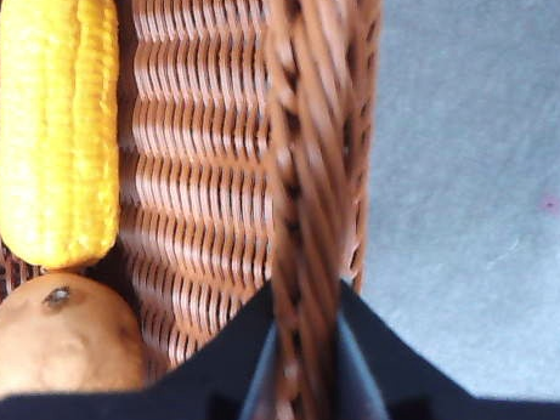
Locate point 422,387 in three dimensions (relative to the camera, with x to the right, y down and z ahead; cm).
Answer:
(2.2, 2.7, 8.3)

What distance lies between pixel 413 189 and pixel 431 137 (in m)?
0.03

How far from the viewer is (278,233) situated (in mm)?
109

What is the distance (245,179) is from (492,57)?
176 mm

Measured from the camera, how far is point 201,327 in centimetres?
19.9

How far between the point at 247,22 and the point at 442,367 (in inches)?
9.13

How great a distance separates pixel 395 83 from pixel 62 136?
17.7cm

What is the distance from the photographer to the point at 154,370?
21.3cm

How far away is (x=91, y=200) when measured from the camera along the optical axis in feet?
0.68

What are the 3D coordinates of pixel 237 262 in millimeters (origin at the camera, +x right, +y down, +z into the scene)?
(-14, 18, 186)

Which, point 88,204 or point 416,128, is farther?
point 416,128

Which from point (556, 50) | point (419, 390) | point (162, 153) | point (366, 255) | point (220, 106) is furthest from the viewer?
point (366, 255)

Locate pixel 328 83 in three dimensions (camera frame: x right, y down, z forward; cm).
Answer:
(0.9, -2.4, 10.0)

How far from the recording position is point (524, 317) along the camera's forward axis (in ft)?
0.98

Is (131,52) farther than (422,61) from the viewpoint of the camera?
No

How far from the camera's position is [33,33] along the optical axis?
195 millimetres

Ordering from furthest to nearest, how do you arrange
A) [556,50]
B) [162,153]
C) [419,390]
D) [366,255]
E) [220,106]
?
[366,255], [556,50], [162,153], [220,106], [419,390]

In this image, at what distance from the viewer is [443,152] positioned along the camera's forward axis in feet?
0.97

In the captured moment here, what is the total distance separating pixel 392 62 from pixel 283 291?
0.716 ft

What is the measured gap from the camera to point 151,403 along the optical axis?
59 millimetres

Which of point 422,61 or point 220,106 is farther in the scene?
point 422,61

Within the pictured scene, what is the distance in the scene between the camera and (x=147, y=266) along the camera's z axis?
21.5 centimetres

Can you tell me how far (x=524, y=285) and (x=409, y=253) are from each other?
2.51 inches
